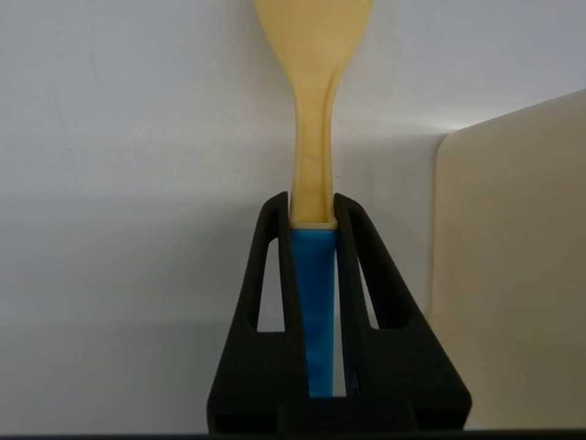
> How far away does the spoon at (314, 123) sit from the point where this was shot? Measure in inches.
4.7
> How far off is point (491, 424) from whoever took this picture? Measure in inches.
5.0
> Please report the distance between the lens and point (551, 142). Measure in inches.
4.3
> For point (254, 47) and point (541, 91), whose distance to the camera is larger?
point (541, 91)
